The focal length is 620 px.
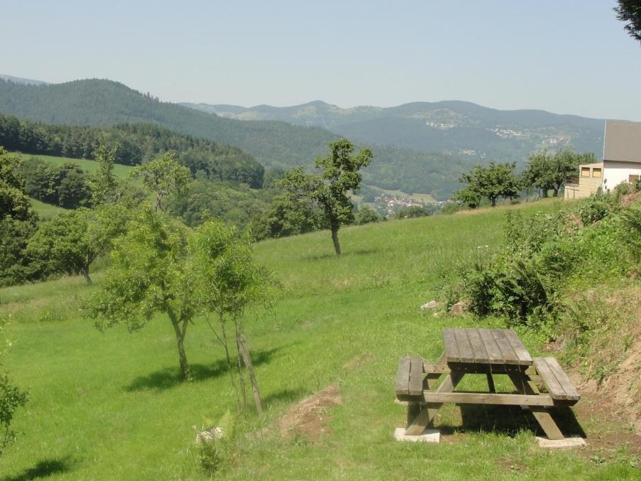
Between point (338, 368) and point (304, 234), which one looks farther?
point (304, 234)

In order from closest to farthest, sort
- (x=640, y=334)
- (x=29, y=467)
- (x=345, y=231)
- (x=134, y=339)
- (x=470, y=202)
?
(x=640, y=334), (x=29, y=467), (x=134, y=339), (x=345, y=231), (x=470, y=202)

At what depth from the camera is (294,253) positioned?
4826 centimetres

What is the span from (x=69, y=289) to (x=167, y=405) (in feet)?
92.2

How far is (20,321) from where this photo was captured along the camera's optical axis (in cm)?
3366

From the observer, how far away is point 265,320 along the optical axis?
27555mm

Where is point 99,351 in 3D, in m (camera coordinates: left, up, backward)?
(9.41, -4.71, -25.82)

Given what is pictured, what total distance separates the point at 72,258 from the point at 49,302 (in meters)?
13.6

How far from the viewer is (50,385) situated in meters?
20.8

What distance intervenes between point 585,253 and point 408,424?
26.1 feet

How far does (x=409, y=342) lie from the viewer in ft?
49.6

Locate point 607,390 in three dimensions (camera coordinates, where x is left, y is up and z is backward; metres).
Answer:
(-4.66, -2.44, -10.13)

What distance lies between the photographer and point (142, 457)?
44.8 ft

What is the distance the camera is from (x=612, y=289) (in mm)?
12900

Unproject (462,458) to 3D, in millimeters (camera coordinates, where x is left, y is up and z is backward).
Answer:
(-1946, -2993, -8449)

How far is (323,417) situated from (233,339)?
1529cm

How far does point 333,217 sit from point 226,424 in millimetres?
30260

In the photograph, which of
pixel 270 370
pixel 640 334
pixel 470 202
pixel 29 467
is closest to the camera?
pixel 640 334

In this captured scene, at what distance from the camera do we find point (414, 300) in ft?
72.0

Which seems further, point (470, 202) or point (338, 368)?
point (470, 202)

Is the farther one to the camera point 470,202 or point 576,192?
point 470,202

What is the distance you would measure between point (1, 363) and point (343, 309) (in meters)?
15.6

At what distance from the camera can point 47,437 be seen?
16.6 meters
